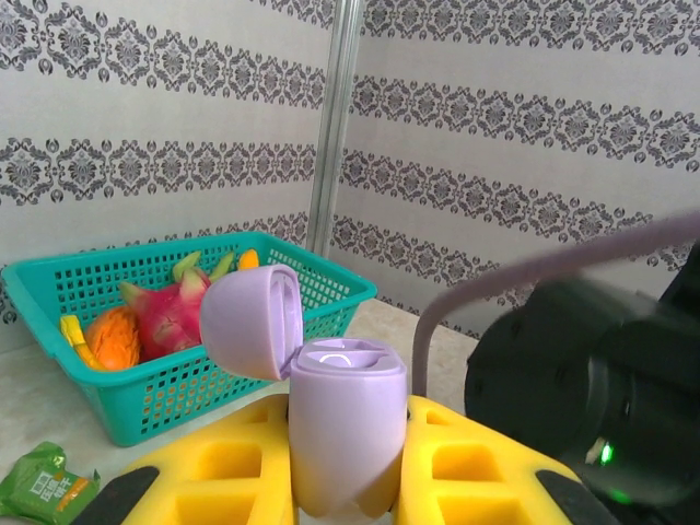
I need to know which is nearer the camera, the point at (263,419) or the point at (331,113). The point at (263,419)
Can you measure the point at (399,224) to the point at (272,356) in mm? Approximately 747mm
Could you estimate how far the point at (438,383) is from the camera in mm? Approximately 553mm
Does the point at (431,373) fall at a range of less than 800mm from the camera? Yes
distance camera the point at (399,224)
Use mm. Approximately 810mm
Range to the point at (348,377) in mm? Approximately 66mm
Need depth of the point at (272,356) from the camera. Use mm. Approximately 78mm
